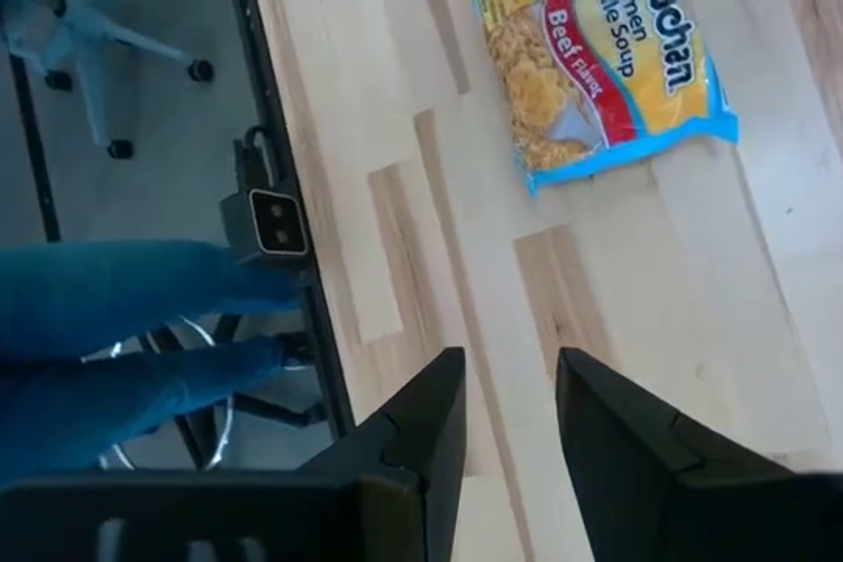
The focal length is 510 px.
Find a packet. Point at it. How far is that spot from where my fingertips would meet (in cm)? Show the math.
Where the fingertips would meet: at (515, 370), depth ≈ 10.9 cm
Packet: at (603, 63), depth ≈ 26.8 cm
Forward = object depth − fingertip depth = 26.8 − 10.9 = 15.9 cm
Right of the fingertips ≈ 6.3 cm
Down from the fingertips ≈ -13.6 cm
Distance = √(forward² + right² + down²) = √(15.9² + 6.3² + (-13.6)²) = 21.9 cm
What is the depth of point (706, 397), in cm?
28.0
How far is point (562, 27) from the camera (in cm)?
27.4
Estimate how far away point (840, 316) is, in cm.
25.8
